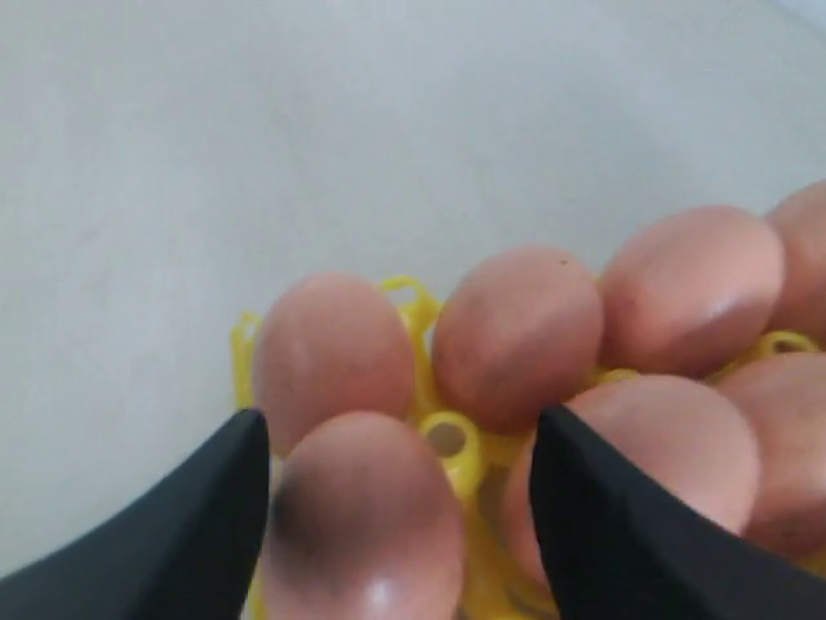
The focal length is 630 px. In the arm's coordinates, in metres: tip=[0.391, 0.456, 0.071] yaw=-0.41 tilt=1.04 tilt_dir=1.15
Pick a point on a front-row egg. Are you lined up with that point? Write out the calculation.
Front-row egg: pixel (778, 390)
Spot straight below the gripper: (408, 454)
Offset right in the picture ≈ 0.091 m
Offset up in the picture ≈ 0.027 m
Picture right, in the arm's axes = (cos(yaw), sin(yaw)) = (cos(-0.41), sin(-0.41)) = (0.917, -0.399)
Picture up, in the arm's axes = (-sin(yaw), cos(yaw)) = (0.399, 0.917)
Move = offset right * picture right + offset up * picture up = 0.091 * (0.917, -0.399) + 0.027 * (0.399, 0.917) = (0.094, -0.012) m
Target = tip + move = (0.391, 0.456) + (0.094, -0.012) = (0.485, 0.444) m
Length of the move = sqrt(0.094^2 + (-0.012)^2) = 0.095 m
Lined up (within 0.02 m)? 0.095 >= 0.02, so no
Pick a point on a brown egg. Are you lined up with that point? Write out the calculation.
Brown egg: pixel (518, 332)
Spot straight below the gripper: (408, 454)
Offset right in the picture ≈ 0.028 m
Offset up in the picture ≈ 0.041 m
Picture right, in the arm's axes = (cos(yaw), sin(yaw)) = (cos(-0.41), sin(-0.41)) = (0.917, -0.399)
Picture up, in the arm's axes = (-sin(yaw), cos(yaw)) = (0.399, 0.917)
Move = offset right * picture right + offset up * picture up = 0.028 * (0.917, -0.399) + 0.041 * (0.399, 0.917) = (0.042, 0.026) m
Target = tip + move = (0.391, 0.456) + (0.042, 0.026) = (0.433, 0.482) m
Length of the move = sqrt(0.042^2 + 0.026^2) = 0.049 m
Lined up (within 0.02 m)? 0.049 >= 0.02, so no
